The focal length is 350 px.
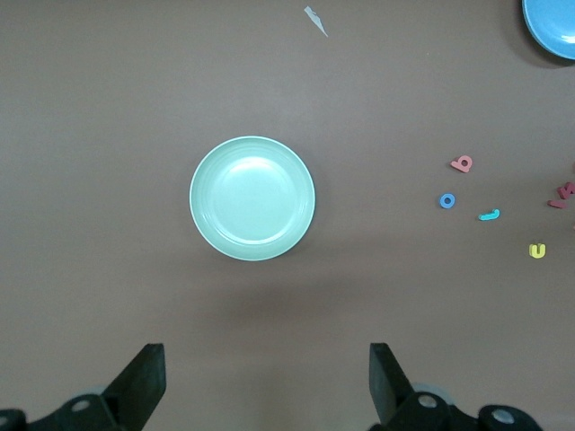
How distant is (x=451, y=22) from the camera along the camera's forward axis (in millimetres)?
546

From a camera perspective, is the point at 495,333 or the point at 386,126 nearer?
the point at 386,126

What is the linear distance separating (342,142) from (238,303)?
12.68 inches

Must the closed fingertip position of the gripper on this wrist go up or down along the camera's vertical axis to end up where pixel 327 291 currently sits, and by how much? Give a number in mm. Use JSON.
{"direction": "down", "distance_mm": 62}

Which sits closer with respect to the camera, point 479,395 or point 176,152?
point 176,152

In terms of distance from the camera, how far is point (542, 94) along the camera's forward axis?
0.57 m

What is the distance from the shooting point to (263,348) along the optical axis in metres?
0.61

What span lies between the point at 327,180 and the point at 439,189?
19.0 cm

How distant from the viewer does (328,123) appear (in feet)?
1.84

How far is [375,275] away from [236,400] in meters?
0.34

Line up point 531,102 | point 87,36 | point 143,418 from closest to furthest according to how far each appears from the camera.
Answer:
point 143,418 < point 87,36 < point 531,102

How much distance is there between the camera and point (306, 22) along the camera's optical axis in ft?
1.77

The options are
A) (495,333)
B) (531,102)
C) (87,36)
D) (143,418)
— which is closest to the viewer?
(143,418)

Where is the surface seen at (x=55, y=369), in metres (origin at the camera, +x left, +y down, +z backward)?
(0.412, 0.263, -0.605)

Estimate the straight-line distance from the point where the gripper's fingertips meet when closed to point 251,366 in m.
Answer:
0.50

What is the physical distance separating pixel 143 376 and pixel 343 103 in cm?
51.4

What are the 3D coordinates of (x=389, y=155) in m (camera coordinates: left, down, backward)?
(-0.163, -0.105, -0.572)

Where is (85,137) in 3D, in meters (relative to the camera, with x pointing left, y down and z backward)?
(0.327, -0.131, -0.553)

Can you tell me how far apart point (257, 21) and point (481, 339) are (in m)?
0.66

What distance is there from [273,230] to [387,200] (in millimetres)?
197

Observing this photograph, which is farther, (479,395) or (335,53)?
(479,395)

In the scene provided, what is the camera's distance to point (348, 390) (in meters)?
0.63

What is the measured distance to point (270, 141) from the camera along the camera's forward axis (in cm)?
53.9

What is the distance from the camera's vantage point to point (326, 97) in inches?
21.89

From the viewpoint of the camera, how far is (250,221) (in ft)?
1.88

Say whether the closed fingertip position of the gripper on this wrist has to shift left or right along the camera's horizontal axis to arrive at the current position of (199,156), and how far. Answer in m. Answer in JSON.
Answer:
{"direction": "left", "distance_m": 0.137}

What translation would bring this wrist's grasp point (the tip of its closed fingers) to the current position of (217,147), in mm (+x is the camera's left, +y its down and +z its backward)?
(101, -173, -372)
